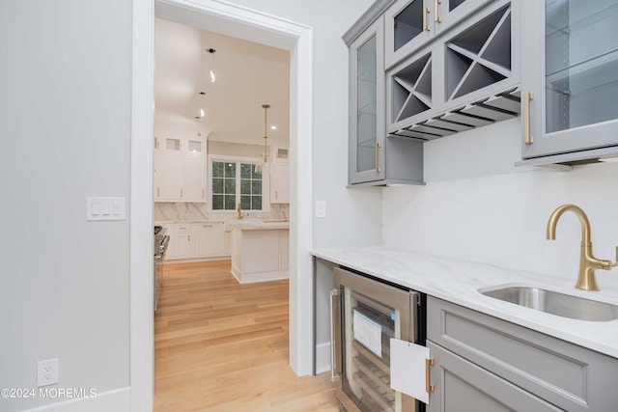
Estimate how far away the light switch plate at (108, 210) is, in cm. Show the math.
Endpoints: (86, 208), (125, 208)
True span ≈ 21.1 cm
Apparent span = 125 − 86 = 39 px
Focal length ≈ 290 px
Depth = focal length × true span ÷ apparent span = 290 × 21.1 ÷ 39 = 156.9 cm
